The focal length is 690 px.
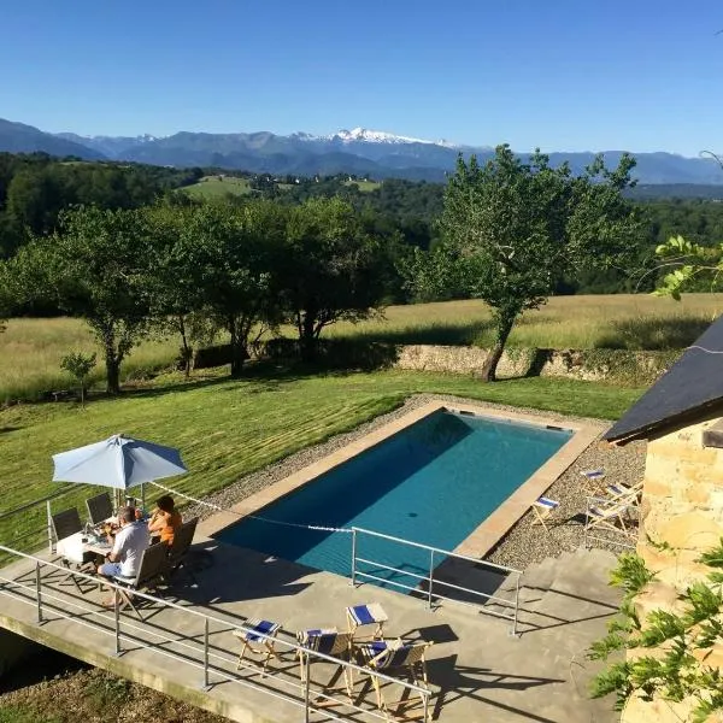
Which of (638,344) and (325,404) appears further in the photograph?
(638,344)

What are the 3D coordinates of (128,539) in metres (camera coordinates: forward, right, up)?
(9.70, -3.28, -2.50)

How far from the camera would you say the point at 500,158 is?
25703mm

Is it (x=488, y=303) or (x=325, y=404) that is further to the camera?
(x=488, y=303)

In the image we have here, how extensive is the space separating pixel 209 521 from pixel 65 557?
118 inches

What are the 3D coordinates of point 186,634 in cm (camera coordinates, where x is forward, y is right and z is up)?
(914, -233, -362)

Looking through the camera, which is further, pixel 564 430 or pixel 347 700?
pixel 564 430

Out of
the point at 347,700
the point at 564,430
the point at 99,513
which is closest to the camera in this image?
the point at 347,700

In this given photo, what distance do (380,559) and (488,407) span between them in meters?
9.90

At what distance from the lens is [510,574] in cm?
1150

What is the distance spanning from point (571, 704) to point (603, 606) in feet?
7.64

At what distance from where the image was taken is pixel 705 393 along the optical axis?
213 inches

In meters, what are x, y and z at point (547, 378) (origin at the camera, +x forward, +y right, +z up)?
(27.48, 7.42, -0.70)

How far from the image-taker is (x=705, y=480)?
19.1ft

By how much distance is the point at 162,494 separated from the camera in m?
14.9

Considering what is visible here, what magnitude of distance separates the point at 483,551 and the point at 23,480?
1194 centimetres

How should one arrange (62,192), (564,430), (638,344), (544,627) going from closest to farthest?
(544,627), (564,430), (638,344), (62,192)

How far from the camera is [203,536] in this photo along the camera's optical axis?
12.2 metres

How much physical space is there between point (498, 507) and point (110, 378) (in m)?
20.0

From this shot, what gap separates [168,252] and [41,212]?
55533 millimetres

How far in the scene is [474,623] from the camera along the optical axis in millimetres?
9484

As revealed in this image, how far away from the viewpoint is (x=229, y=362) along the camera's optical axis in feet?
117

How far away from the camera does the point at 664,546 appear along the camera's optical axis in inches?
201
